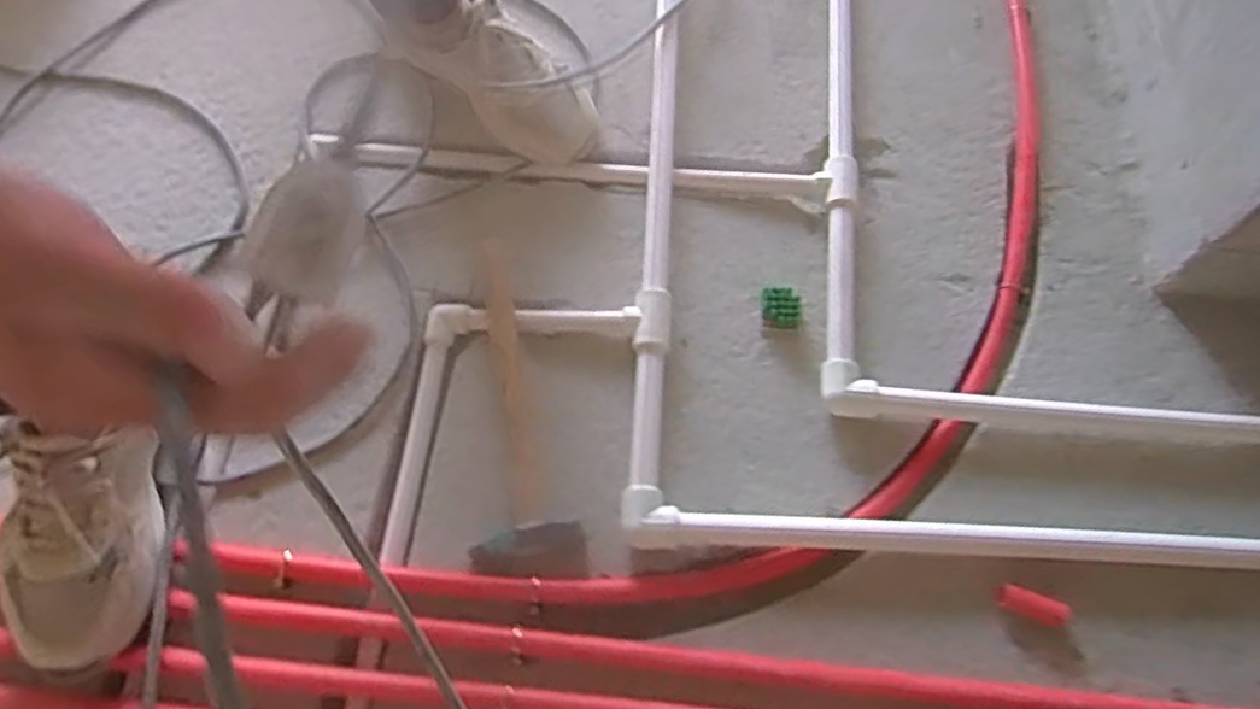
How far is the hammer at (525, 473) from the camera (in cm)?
76.5
